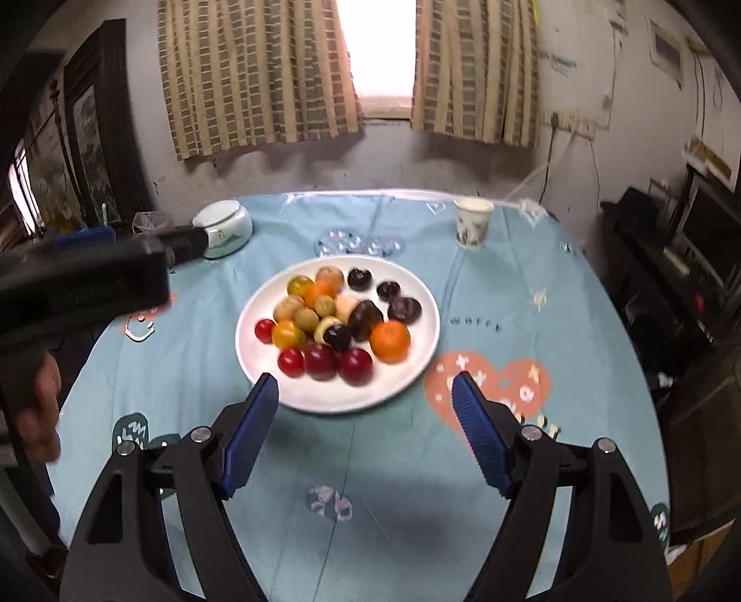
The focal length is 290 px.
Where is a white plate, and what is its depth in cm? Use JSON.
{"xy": [302, 393], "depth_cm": 29.7}
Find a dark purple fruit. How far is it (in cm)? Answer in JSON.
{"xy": [405, 310], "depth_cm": 35.5}
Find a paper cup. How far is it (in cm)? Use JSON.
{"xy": [474, 212], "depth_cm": 43.4}
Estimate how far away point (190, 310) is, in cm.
41.3
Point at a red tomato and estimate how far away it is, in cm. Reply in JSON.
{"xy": [292, 358], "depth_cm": 30.5}
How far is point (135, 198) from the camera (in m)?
1.109
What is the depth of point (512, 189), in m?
1.006
